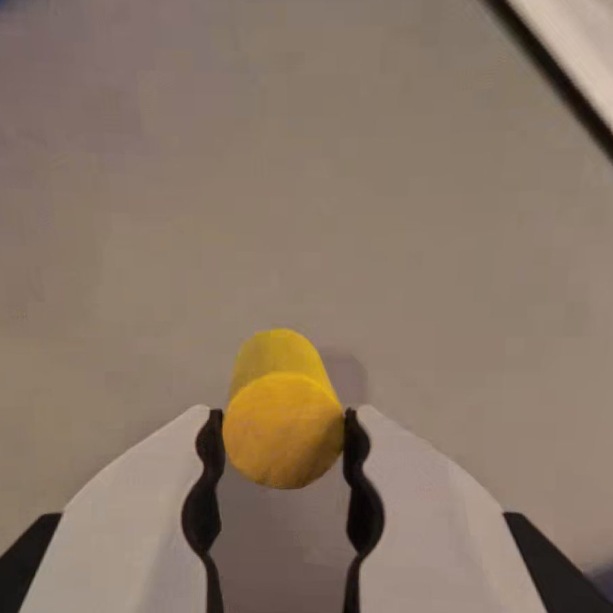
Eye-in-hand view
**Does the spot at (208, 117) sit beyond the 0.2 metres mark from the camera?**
yes

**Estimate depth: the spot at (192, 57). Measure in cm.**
33.4 centimetres

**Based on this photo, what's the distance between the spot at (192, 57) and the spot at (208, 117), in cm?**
3.6 centimetres

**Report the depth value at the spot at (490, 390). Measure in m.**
0.271 metres

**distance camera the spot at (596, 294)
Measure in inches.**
11.5 inches

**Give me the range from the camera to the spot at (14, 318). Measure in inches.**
10.7 inches

